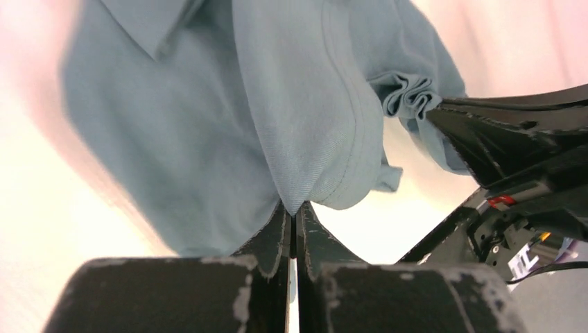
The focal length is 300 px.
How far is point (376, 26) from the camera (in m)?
0.242
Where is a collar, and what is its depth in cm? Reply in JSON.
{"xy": [148, 17], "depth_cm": 19.9}
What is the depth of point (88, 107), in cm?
19.8
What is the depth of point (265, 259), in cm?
7.7
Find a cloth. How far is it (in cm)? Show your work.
Pixel: (231, 95)
Edge pixels: (76, 127), (433, 127)
Apparent size = 433 - 76 = 357 px
Physical size: about 26.5 cm
Distance from the camera = focal length * physical size / apparent size = 300 * 26.5 / 357 = 22.3 cm
